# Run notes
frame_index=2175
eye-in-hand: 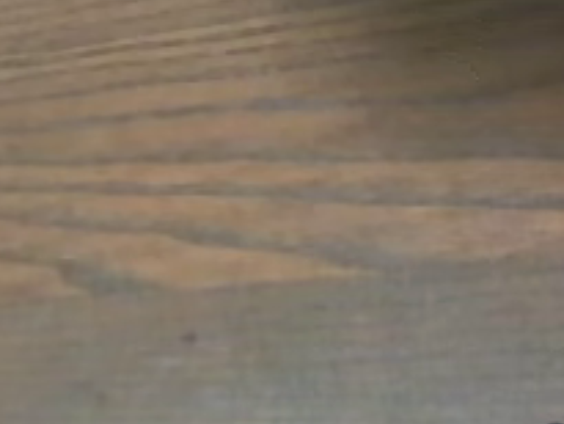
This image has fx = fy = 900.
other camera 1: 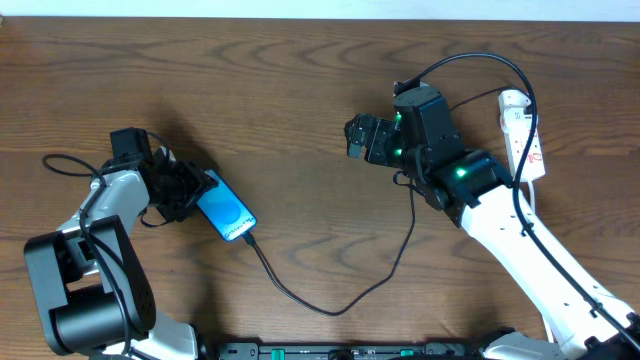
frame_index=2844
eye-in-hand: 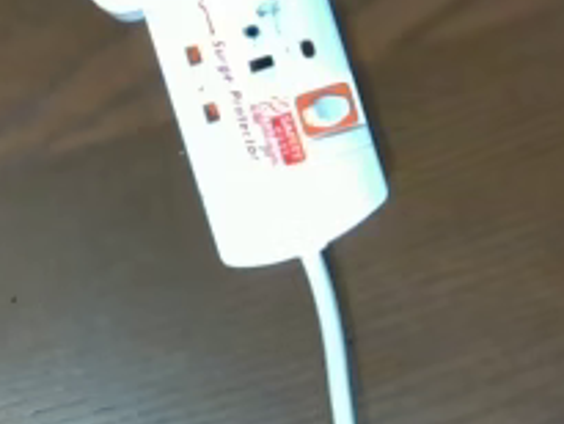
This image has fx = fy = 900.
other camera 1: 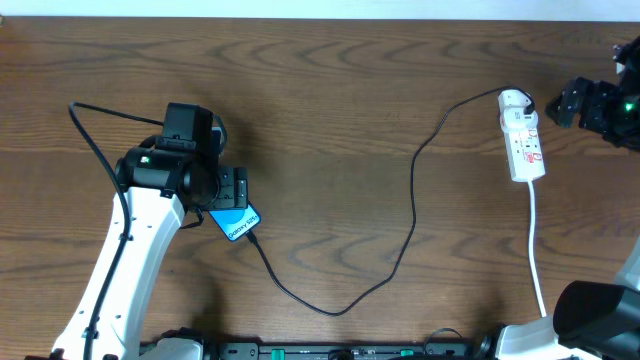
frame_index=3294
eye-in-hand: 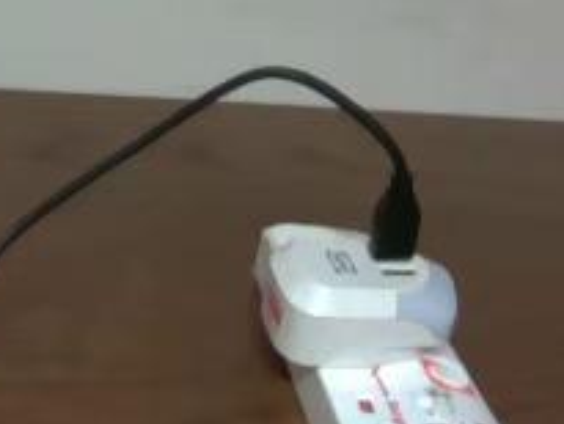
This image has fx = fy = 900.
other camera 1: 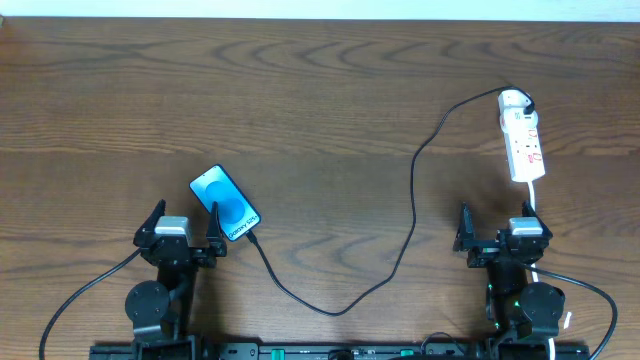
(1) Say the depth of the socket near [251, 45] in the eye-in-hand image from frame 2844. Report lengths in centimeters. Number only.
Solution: 33.5
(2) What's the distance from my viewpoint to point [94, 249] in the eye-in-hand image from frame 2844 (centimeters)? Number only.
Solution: 36.2
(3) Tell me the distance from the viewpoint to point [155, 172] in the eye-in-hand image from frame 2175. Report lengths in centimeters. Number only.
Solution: 31.3
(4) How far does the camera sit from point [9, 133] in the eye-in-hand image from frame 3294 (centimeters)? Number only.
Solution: 54.0
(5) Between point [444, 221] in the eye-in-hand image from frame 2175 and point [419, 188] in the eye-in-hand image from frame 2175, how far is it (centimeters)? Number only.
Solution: 1.2
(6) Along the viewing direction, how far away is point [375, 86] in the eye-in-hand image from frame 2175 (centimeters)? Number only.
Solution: 30.2
